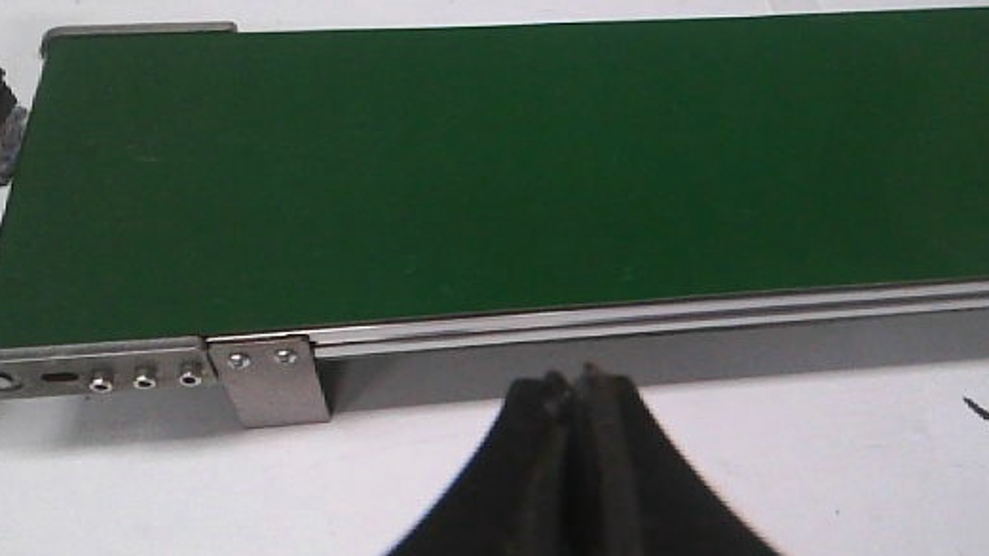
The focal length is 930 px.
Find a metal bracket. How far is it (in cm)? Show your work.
Location: (270, 376)
Endpoints: (223, 384), (317, 378)
Span in pixels = sqrt((317 - 223)^2 + (384 - 378)^2) = 94 px
Physical span ≈ 3.3 cm
Distance from the camera = focal length * physical span / span in pixels = 930 * 3.3 / 94 = 32.6 cm
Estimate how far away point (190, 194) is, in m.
0.352
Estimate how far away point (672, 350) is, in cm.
41.0
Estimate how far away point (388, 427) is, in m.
0.378
